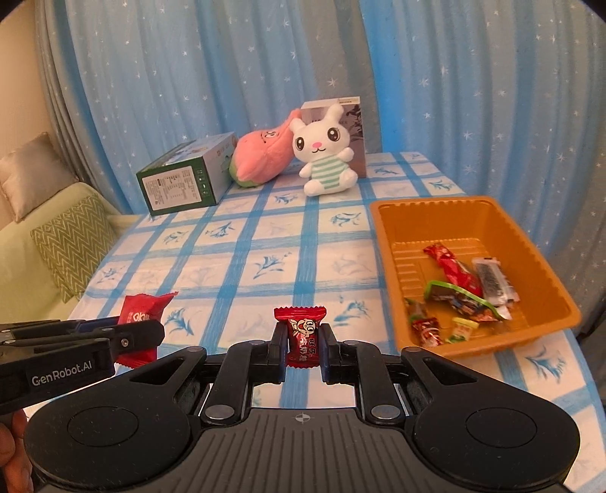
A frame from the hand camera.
Between the small dark red candy seen at <301, 338> and the green box seen at <182, 186>, what's closest to the camera?
The small dark red candy
camera to the packet seen at <142, 309> distance pls
[cm]
17.7cm
How far into the scene is the pink plush seen at <261, 159>, counting from the camera? [cm]
64.2cm
If I'm looking through this camera, how far away is the surface at <83, 230>? [cm]
102.2cm
Report the depth value at the surface at <267, 42>. [cm]
69.3cm
Please report the distance between the lens and the tray seen at <386, 243>. [cm]
34.0cm
Which is nearer in depth, the surface at <345, 400> or the white rabbit plush seen at <326, 156>?
The surface at <345, 400>
The surface at <132, 53> and the grey box seen at <356, 125>: which one is nearer to the camera?
The grey box seen at <356, 125>
